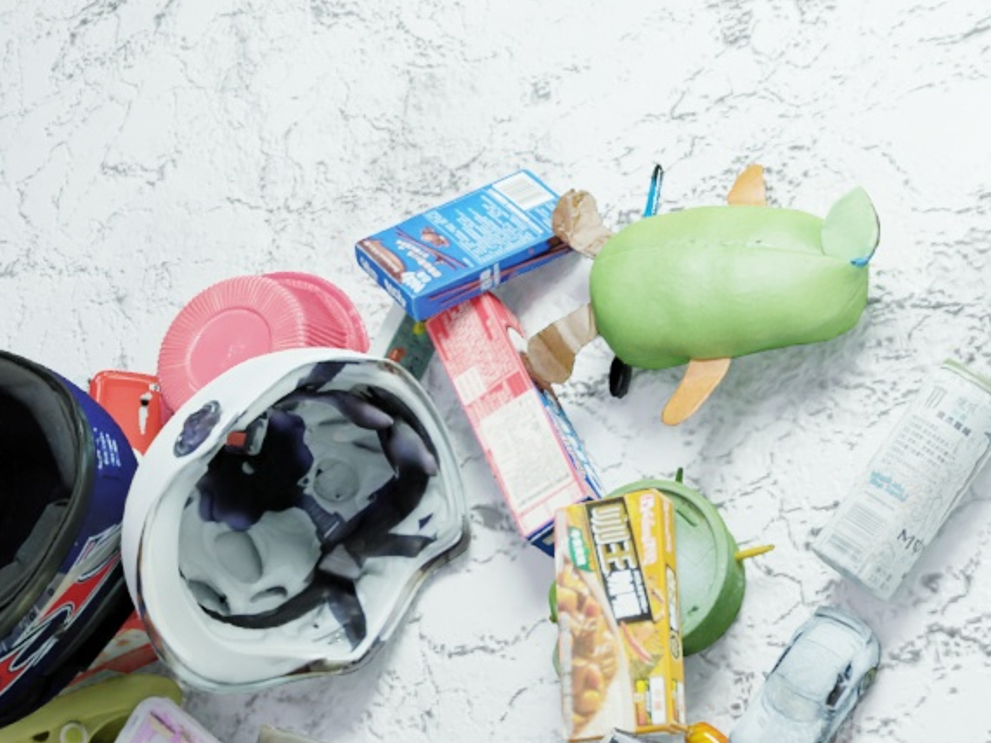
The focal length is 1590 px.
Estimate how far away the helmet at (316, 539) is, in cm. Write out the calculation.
Edge pixels: (120, 524), (470, 524)
Real span across the view ≈ 24.8 cm
Apparent span = 470 − 120 = 350 px
Distance = focal length × real span ÷ apparent span = 1590 × 24.8 ÷ 350 = 112.7 cm
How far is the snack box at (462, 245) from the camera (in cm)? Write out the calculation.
Edge pixels: (375, 281), (559, 196)
Real span across the view ≈ 15.1 cm
Apparent span = √((559 − 375)² + (281 − 196)²) = 203 px
Distance = focal length × real span ÷ apparent span = 1590 × 15.1 ÷ 203 = 118.3 cm
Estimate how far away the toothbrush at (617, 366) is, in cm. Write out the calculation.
Edge pixels: (663, 169), (614, 397)
Real span across the view ≈ 17.0 cm
Apparent span = √((663 − 614)² + (397 − 169)²) = 233 px
Distance = focal length × real span ÷ apparent span = 1590 × 17.0 ÷ 233 = 116.0 cm
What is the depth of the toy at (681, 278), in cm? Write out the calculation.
Edge pixels: (555, 227), (879, 227)
Real span across the view ≈ 22.1 cm
Apparent span = 879 − 555 = 324 px
Distance = focal length × real span ÷ apparent span = 1590 × 22.1 ÷ 324 = 108.5 cm
